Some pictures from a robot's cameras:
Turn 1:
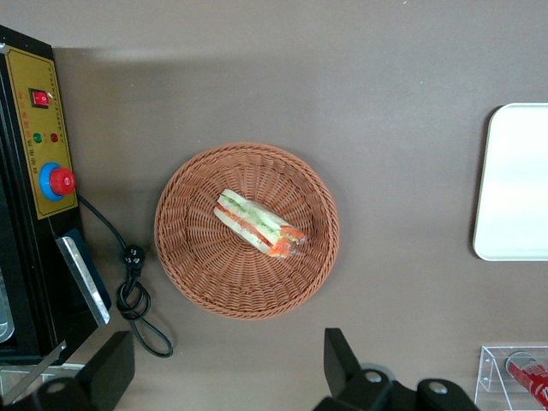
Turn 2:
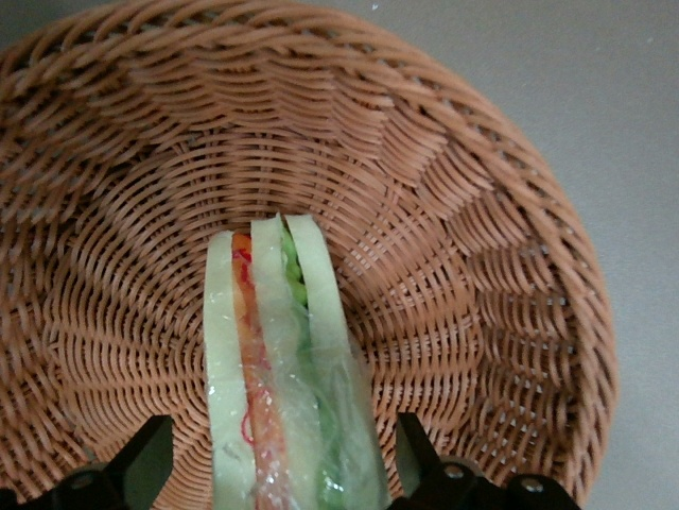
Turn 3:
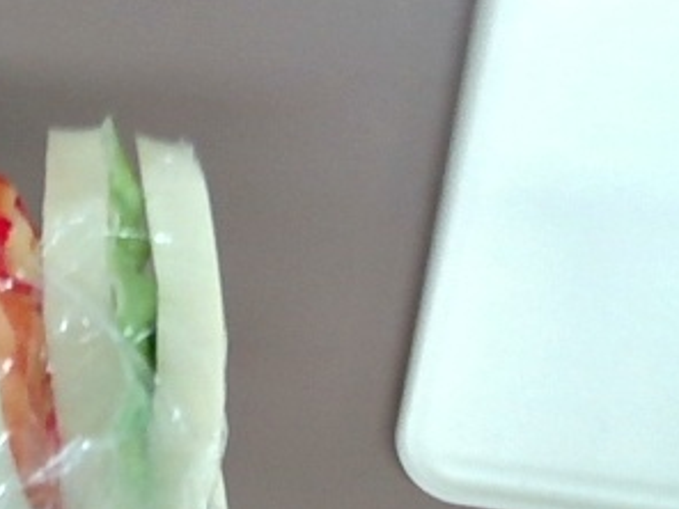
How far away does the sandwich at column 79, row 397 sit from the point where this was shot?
around 140 millimeters
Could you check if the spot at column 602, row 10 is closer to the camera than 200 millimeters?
no
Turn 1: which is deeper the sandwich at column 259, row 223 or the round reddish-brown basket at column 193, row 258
the round reddish-brown basket
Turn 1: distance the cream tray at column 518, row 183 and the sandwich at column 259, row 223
around 444 millimeters
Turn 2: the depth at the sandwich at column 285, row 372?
around 131 millimeters
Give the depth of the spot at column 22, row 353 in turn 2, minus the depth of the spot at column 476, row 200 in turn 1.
-372 millimeters
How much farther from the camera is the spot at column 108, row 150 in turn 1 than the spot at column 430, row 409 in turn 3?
126 millimeters
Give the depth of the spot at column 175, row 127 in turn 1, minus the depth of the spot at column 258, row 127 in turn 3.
155 millimeters
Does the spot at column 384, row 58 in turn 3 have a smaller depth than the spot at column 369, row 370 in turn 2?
no
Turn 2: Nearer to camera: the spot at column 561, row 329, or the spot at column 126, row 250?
the spot at column 561, row 329
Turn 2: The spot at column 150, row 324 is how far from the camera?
around 196 millimeters
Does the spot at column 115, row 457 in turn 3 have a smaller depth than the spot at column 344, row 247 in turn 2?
yes
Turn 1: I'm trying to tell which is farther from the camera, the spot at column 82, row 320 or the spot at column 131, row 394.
the spot at column 131, row 394
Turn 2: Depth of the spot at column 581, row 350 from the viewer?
around 153 millimeters
